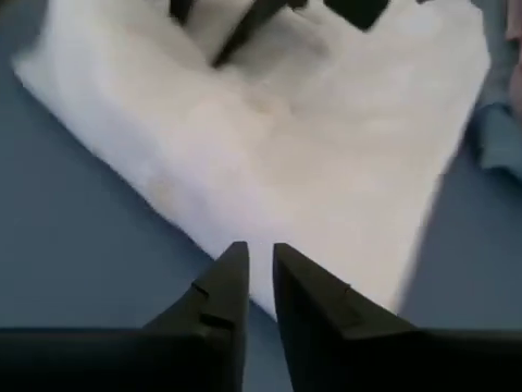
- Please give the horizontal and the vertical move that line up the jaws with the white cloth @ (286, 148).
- Right by 0.032 metres, up by 0.003 metres.
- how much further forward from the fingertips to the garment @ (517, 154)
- 0.201 metres.
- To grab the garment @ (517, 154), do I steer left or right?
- Right.
